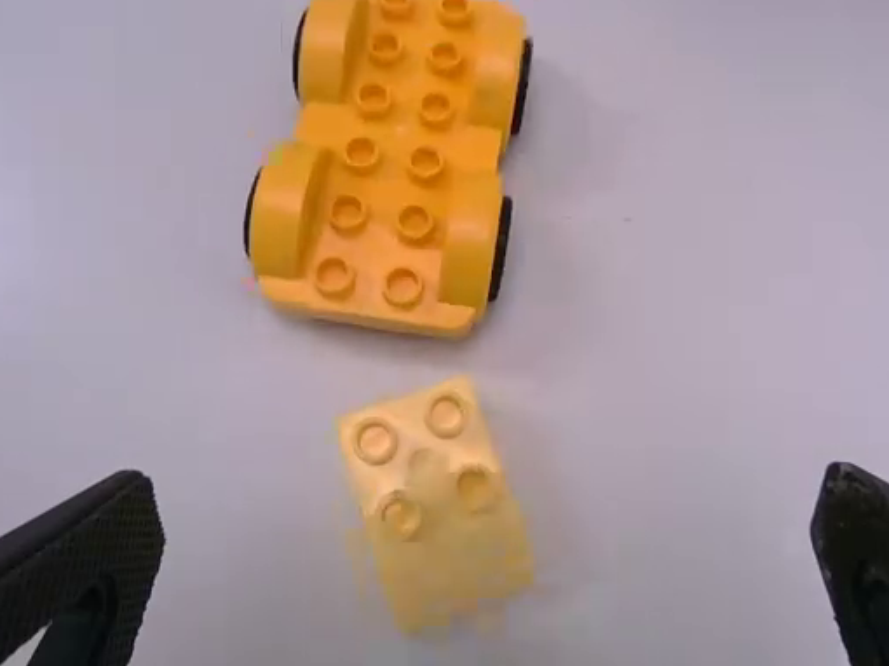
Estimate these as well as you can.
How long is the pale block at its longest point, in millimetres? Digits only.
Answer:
52
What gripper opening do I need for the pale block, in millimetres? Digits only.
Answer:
32
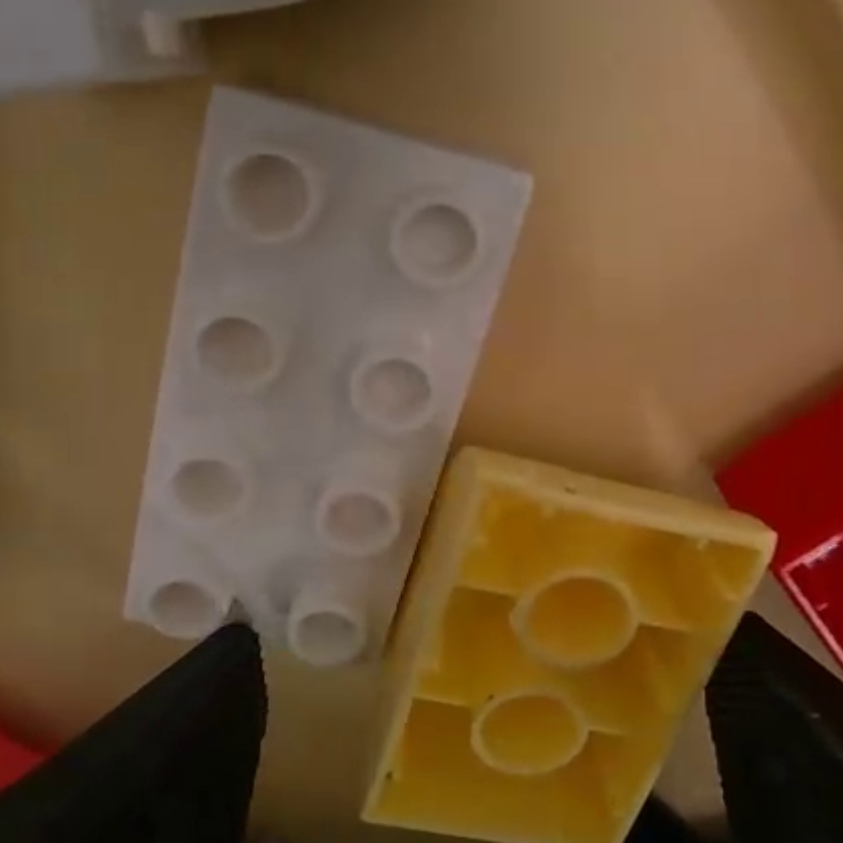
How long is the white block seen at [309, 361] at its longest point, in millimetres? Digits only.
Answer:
56
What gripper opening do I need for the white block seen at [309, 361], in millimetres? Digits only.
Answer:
31
